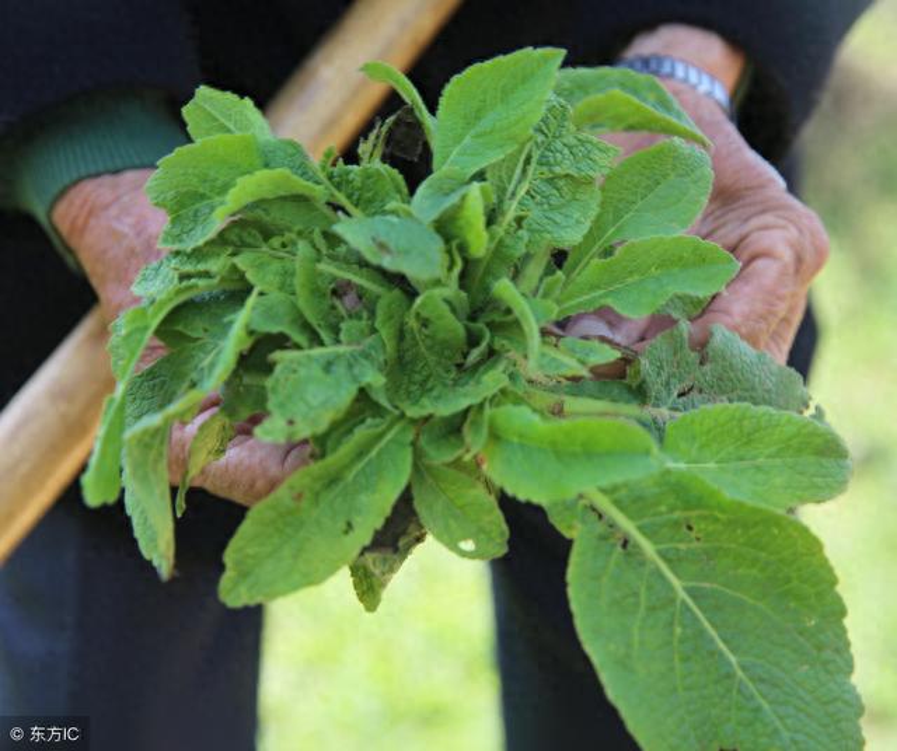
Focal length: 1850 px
What gripper opening do I need for the green sweater cuff? Answer in a sentence.
The real-world width of the green sweater cuff is close to 10.2 cm.
Which is nearer to the camera, would you say: the green sweater cuff or the leafy plant at column 498, row 386? Answer in a sentence.
In the depth comparison of the green sweater cuff and the leafy plant at column 498, row 386, the closer one is the leafy plant.
Estimate how far from the lens the green leaf at column 124, row 370 is. Answer in a sentence.
The distance between the camera and the green leaf at column 124, row 370 comes out to 74.0 cm.
